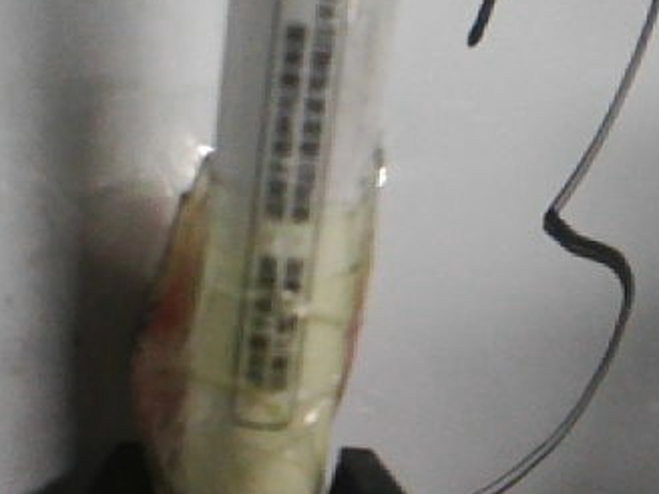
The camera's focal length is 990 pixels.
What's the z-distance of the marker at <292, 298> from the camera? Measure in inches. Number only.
3.2
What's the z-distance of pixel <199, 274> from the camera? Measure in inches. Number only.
3.3
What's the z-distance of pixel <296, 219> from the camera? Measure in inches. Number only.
3.1
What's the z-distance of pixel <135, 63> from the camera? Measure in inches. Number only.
3.9
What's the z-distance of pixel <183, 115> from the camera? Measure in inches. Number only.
4.1
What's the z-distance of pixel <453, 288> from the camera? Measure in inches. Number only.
5.6
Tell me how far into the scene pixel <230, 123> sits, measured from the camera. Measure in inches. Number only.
3.1
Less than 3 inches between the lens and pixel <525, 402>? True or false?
false
